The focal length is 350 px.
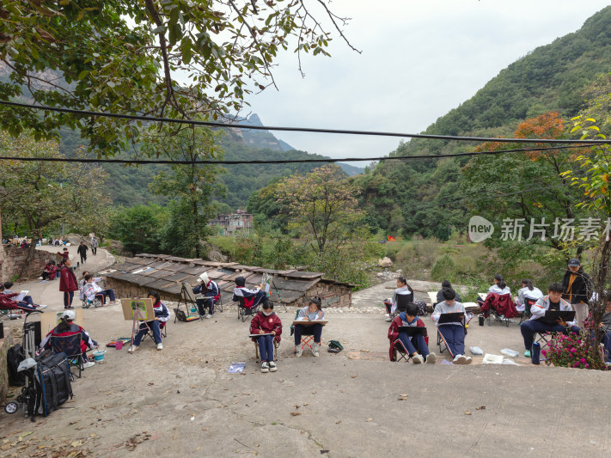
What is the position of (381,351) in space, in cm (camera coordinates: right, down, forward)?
(151, 245, 696)

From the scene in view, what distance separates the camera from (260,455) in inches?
136

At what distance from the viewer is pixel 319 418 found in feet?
13.5

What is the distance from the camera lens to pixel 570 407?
386 cm

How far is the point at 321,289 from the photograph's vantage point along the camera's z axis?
12.7m

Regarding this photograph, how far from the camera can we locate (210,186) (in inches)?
974

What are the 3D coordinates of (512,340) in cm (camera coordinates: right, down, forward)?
(443, 239, 740)

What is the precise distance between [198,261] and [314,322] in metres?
10.3

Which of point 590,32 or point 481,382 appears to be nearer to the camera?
point 481,382

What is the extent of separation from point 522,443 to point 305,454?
2068 mm

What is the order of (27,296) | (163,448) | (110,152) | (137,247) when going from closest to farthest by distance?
(163,448) < (110,152) < (27,296) < (137,247)

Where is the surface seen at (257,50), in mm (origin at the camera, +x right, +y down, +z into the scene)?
(-700, -2618, 5179)

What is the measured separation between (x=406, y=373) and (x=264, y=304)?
8.66 ft

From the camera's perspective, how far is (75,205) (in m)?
21.5

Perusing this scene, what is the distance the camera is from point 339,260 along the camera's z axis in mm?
20217

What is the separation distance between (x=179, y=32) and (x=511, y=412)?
5.22 m

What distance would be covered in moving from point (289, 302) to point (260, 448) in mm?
7392

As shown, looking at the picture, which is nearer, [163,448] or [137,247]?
[163,448]

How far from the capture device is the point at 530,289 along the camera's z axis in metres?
8.46

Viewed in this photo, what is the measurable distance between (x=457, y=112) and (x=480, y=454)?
49.7 meters

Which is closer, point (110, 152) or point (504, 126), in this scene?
point (110, 152)

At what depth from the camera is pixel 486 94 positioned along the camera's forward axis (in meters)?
42.3

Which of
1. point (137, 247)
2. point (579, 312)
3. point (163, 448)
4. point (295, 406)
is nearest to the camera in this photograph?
point (163, 448)
